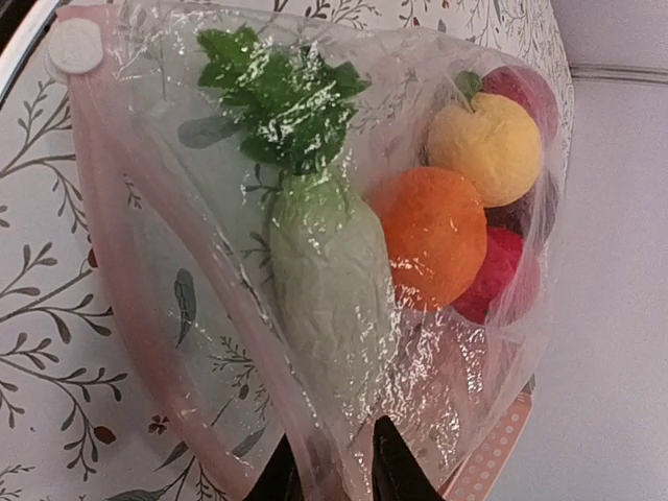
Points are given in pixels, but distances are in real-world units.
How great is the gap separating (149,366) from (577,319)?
0.660 metres

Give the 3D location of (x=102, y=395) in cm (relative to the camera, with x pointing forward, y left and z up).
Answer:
(11.1, 9.1, -5.8)

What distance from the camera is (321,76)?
0.122 m

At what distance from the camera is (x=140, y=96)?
104mm

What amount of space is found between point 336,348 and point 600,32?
0.816 m

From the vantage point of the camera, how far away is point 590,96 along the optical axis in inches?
24.27

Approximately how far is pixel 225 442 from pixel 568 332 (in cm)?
61.1

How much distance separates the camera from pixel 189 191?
0.124 meters

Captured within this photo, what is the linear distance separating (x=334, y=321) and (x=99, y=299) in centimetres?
8.8

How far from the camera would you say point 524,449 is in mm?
511

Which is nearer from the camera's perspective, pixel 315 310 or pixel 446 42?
pixel 315 310

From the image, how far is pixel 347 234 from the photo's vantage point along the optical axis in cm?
13.1

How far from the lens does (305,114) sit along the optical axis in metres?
0.121

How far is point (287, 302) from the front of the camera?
0.444ft

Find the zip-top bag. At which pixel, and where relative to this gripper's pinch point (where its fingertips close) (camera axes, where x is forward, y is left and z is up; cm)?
[210,262], offset (4.2, 5.1, 4.7)

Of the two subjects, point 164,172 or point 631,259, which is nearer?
point 164,172

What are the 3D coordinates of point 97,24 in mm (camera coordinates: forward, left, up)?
(84, 80, 75)

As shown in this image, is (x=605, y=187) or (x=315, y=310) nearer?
(x=315, y=310)

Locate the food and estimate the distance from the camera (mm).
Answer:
(438, 235), 167 mm
